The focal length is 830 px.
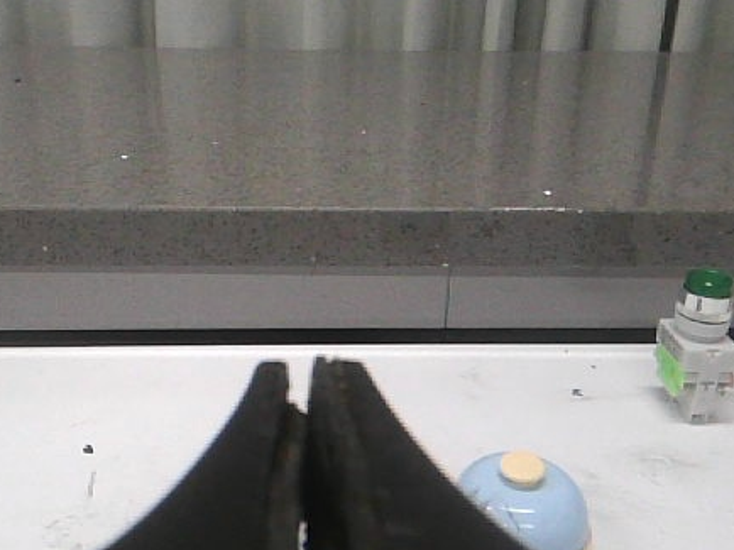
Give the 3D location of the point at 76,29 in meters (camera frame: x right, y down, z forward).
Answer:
(-0.377, -0.319, 1.047)

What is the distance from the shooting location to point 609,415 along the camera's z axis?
488 millimetres

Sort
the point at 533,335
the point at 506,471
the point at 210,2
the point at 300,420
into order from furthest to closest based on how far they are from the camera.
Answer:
1. the point at 210,2
2. the point at 533,335
3. the point at 506,471
4. the point at 300,420

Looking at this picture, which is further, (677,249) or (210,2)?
(210,2)

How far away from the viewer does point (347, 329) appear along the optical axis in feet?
1.825

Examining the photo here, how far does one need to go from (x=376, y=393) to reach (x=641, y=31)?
3.691ft

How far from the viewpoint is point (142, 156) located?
59.8 centimetres

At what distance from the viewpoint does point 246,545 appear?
0.072 meters

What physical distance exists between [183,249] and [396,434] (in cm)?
43.2

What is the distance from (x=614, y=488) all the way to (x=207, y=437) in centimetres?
21.1

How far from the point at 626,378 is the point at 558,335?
2.26 inches

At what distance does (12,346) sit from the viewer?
0.535 meters

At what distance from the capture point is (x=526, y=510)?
1.193 feet

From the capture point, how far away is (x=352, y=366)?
0.118 meters

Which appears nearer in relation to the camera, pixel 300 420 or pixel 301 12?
pixel 300 420

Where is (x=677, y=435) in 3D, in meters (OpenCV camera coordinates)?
(0.168, 0.087, 0.473)

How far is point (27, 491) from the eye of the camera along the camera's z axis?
40.2 centimetres

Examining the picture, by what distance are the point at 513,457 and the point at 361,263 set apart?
0.184 meters

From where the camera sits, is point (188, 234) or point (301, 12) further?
point (301, 12)

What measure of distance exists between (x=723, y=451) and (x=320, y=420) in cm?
41.1

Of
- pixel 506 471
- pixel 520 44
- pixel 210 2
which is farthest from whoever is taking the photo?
pixel 520 44

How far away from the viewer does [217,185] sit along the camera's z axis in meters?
0.542

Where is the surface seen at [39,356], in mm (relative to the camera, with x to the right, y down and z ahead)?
(-208, 52, 519)
